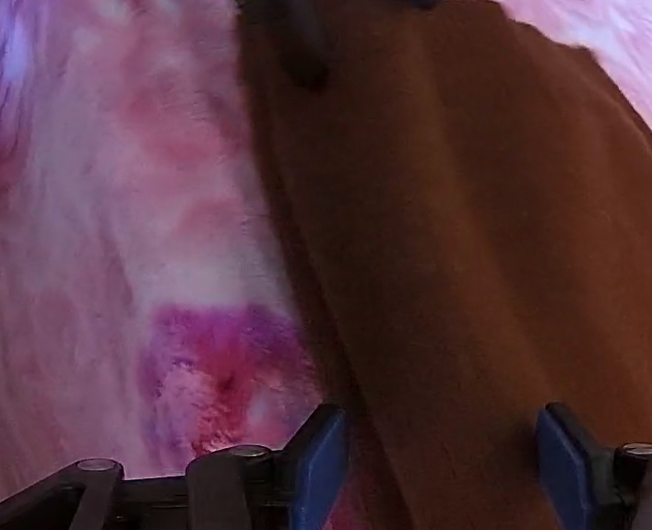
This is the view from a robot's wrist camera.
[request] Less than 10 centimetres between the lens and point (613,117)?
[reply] No.
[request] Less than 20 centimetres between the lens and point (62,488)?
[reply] Yes.
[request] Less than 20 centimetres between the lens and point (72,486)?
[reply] Yes.
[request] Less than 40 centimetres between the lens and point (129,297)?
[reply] Yes.
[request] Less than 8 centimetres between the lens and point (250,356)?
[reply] No.
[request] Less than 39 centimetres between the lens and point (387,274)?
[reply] Yes.
